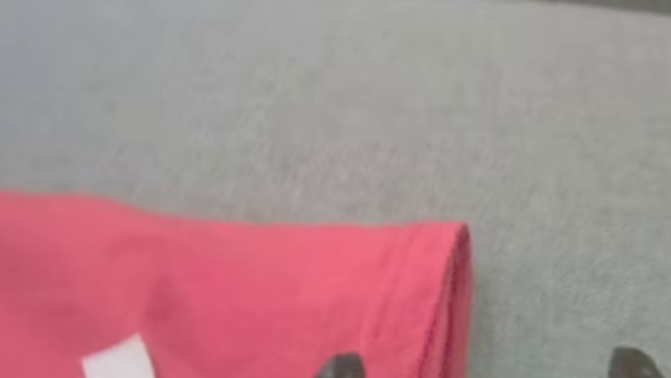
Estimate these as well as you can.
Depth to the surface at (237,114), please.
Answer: 25.7 cm
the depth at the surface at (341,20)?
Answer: 30.2 cm
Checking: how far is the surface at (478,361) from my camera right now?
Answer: 16.7 cm
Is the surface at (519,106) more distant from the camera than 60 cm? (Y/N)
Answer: N
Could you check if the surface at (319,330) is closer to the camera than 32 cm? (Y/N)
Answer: Y
